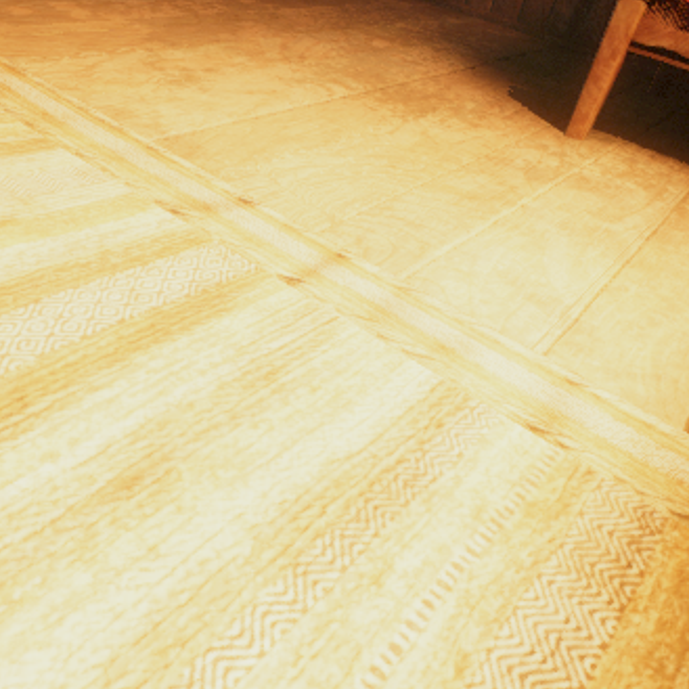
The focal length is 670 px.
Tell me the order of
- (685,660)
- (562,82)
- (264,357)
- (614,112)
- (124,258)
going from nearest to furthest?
(685,660) → (264,357) → (124,258) → (614,112) → (562,82)

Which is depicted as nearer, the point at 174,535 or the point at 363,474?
the point at 174,535

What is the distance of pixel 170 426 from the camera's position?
747 millimetres

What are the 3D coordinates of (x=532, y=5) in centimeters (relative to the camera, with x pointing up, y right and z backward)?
(171, 94, -329)

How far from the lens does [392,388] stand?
2.89 ft

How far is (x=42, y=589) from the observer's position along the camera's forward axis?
575 millimetres

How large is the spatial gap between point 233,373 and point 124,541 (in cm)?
26

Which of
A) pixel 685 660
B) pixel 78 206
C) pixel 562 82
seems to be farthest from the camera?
pixel 562 82

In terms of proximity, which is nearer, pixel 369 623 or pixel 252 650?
pixel 252 650

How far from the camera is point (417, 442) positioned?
0.81m

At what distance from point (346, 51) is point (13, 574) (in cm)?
223

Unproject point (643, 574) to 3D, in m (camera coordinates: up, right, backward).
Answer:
(-0.24, 0.32, -0.73)

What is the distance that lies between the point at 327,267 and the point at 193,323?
298 mm

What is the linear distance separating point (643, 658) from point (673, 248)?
1146 mm

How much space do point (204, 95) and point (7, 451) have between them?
51.9 inches

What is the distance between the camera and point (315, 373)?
2.85 feet

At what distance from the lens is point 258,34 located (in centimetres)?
234

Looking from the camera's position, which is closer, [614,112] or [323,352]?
[323,352]

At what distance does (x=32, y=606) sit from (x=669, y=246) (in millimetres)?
1491

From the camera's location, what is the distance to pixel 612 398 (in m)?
1.00

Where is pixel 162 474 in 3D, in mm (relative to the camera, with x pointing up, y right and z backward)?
(-132, -189, -694)

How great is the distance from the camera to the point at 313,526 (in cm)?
69

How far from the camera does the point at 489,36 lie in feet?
10.2
